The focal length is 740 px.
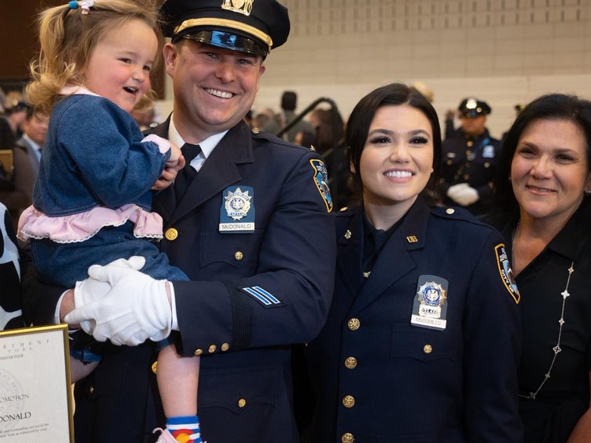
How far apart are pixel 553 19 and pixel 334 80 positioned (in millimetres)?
3169

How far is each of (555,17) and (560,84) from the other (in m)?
0.91

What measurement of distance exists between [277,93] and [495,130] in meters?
3.44

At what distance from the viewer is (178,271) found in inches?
66.4

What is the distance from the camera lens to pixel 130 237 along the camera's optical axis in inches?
68.8

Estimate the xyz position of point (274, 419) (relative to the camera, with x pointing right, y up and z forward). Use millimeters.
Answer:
(-49, -464, 1724)

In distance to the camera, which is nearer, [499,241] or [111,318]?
[111,318]

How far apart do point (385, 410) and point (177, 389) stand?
0.56 metres

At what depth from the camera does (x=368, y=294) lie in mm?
1919

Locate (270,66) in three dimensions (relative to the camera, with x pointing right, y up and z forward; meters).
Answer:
(-0.41, 2.54, 12.14)

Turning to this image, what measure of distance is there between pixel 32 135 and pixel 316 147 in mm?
2890

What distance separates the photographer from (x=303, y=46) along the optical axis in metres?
11.8

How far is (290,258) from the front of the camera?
1.65m

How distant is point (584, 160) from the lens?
83.8 inches

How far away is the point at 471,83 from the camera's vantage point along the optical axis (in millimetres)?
10806

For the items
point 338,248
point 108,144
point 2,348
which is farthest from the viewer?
point 338,248

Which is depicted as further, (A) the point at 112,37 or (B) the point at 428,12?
(B) the point at 428,12

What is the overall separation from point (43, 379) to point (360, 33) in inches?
419

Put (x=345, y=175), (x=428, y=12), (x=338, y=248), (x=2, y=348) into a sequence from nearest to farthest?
(x=2, y=348), (x=338, y=248), (x=345, y=175), (x=428, y=12)

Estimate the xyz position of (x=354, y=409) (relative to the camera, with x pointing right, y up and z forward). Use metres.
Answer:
(0.15, -0.48, 1.89)

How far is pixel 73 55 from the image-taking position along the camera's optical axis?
76.4 inches

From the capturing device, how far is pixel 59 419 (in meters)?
1.45
